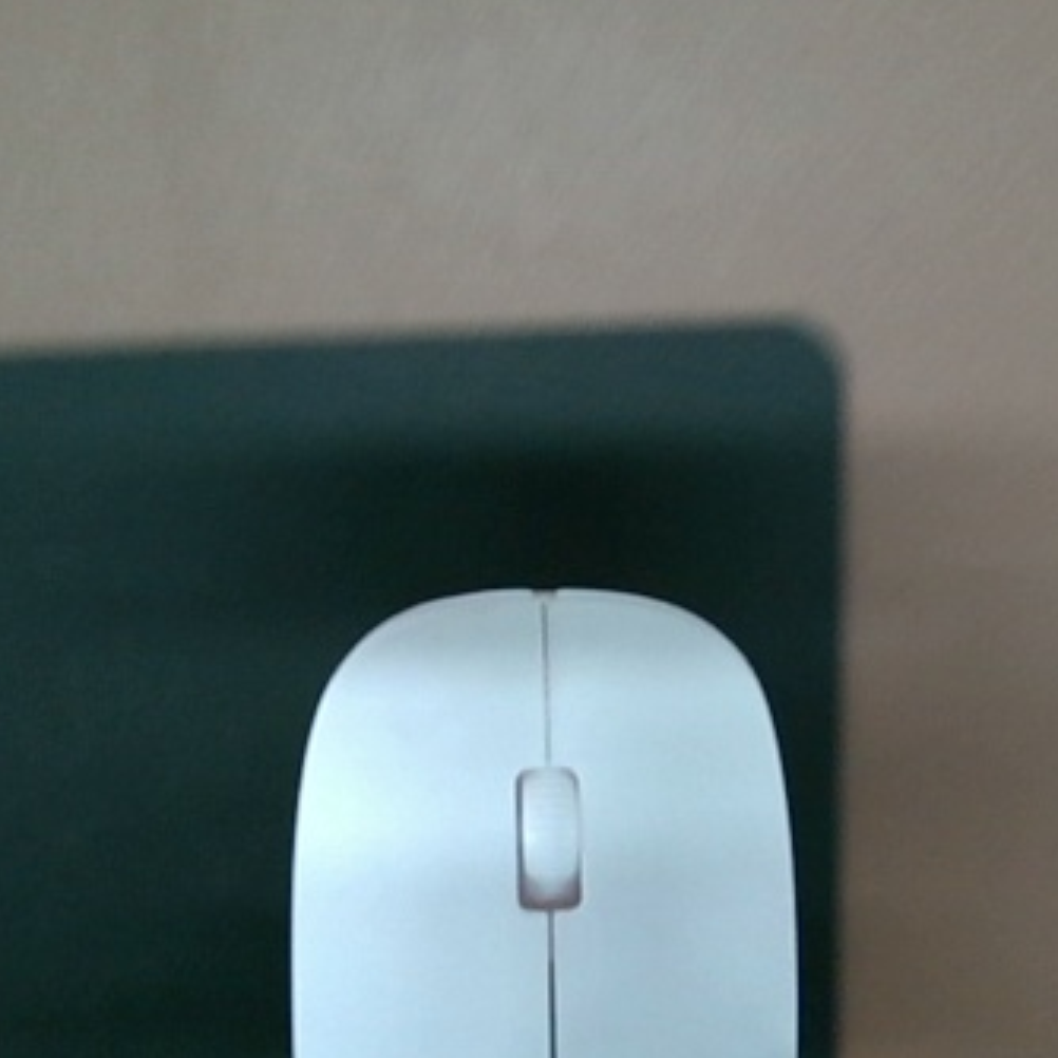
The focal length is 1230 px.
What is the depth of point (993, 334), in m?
0.20
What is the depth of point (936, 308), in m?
0.20
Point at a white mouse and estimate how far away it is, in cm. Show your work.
Position in the image: (546, 901)
Edge pixels: (293, 1007), (793, 1007)
Apparent size = 793 - 293 = 500 px
Physical size ≈ 5.7 cm
Depth = focal length · physical size / apparent size = 1230 · 5.7 / 500 = 14.0 cm
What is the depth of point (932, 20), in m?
0.19
